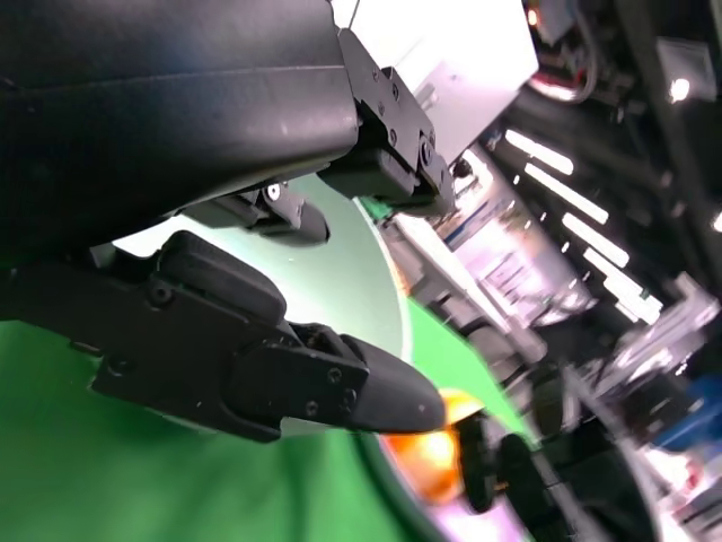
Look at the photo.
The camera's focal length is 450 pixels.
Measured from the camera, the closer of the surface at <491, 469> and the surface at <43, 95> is the surface at <43, 95>.
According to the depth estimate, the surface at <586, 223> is 17 ft from the camera.
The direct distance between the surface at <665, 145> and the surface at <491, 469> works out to 14 ft.
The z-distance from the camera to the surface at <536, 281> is 18 ft.
